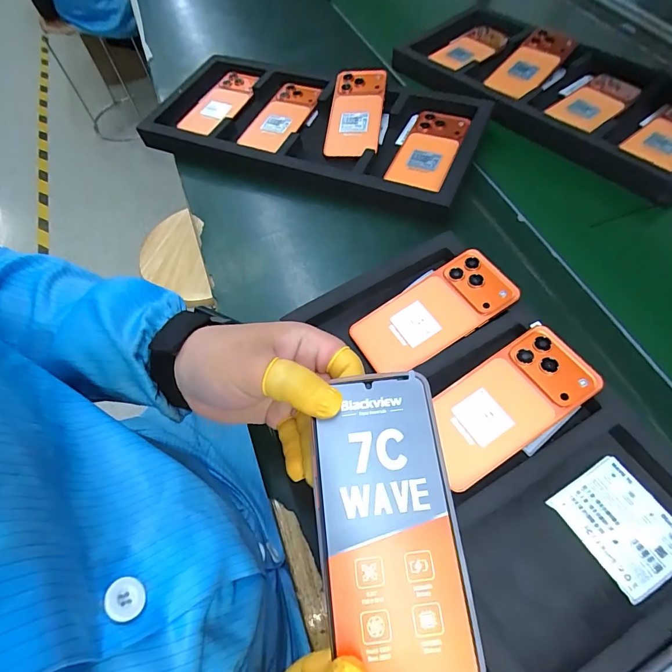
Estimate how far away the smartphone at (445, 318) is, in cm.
38.7
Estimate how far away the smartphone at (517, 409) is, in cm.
33.7
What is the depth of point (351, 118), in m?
0.53
